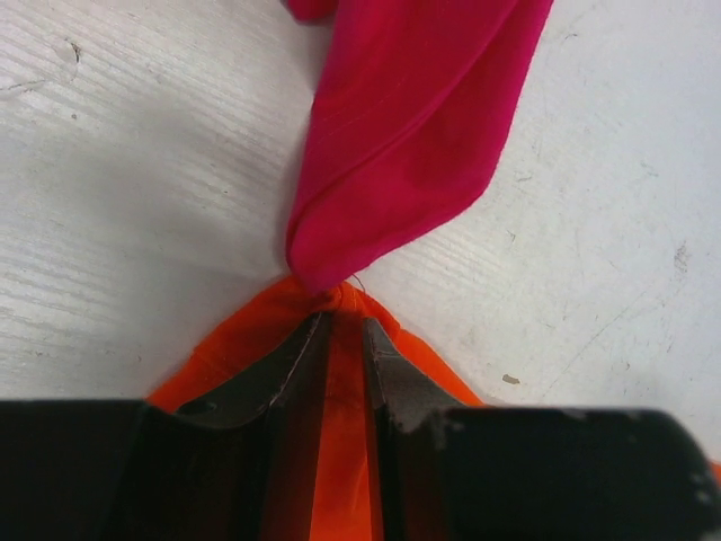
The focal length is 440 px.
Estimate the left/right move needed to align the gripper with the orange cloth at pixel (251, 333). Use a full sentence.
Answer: Measured sideways from the fingers, the position of the orange cloth at pixel (251, 333) is 2.9 cm left.
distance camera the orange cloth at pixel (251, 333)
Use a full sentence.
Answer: The camera's distance to the orange cloth at pixel (251, 333) comes out to 14.1 cm.
